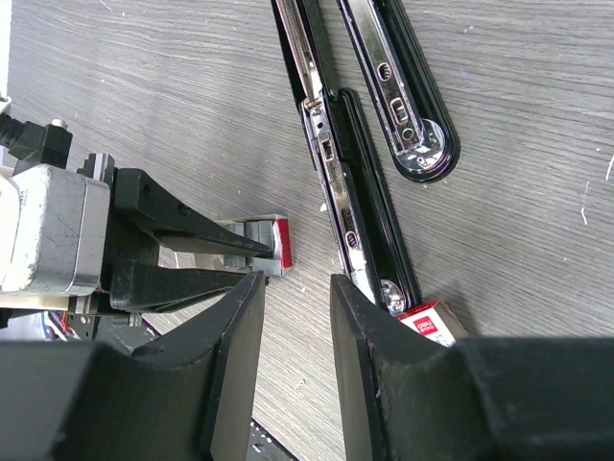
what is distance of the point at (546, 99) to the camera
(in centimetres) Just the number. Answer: 18.2
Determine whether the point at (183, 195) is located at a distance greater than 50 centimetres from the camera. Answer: no
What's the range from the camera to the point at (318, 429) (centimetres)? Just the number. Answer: 27.6
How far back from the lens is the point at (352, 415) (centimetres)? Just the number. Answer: 8.3
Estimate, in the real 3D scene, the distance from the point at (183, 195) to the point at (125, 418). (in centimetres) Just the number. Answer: 32.1
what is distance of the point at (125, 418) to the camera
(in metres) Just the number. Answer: 0.040
